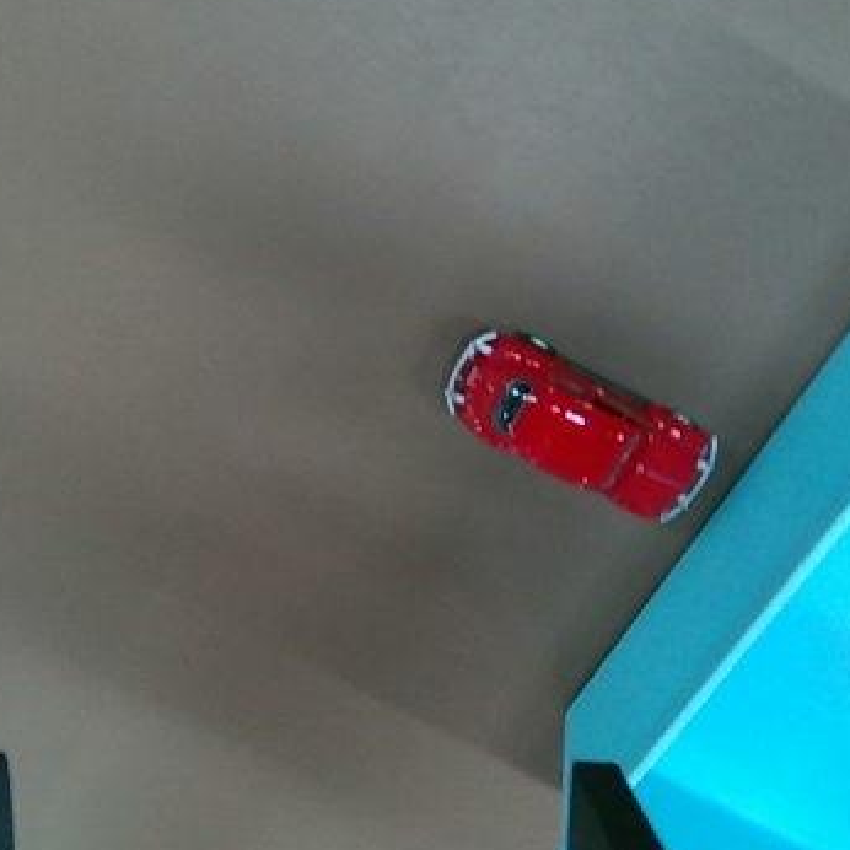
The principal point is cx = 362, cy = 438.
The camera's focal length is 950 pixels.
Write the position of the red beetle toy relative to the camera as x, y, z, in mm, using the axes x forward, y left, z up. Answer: 376, -87, 7
